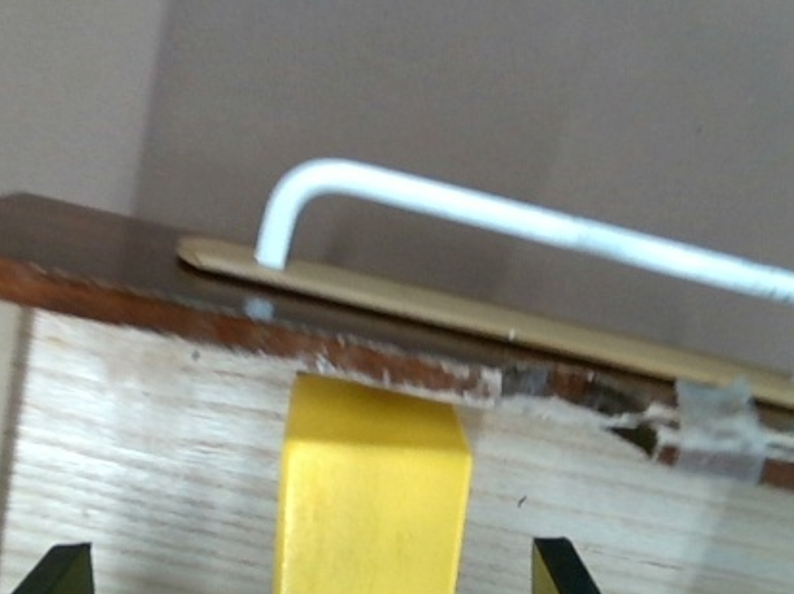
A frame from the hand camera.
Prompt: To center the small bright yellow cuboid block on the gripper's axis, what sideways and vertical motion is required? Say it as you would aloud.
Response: Fifteen millimetres to the right; thirteen millimetres up.

